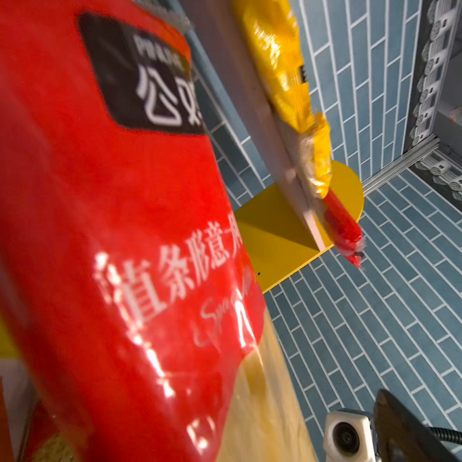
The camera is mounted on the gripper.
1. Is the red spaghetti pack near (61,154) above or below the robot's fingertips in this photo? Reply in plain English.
The red spaghetti pack near (61,154) appears above the robot's fingertips in the photo.
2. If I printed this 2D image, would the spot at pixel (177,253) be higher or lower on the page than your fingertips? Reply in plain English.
The spot at pixel (177,253) is higher in the 2D image.
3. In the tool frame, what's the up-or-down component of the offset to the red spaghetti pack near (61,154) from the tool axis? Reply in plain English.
8.1 cm up in the wrist view.
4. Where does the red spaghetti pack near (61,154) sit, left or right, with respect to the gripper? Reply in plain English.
Looks like left.
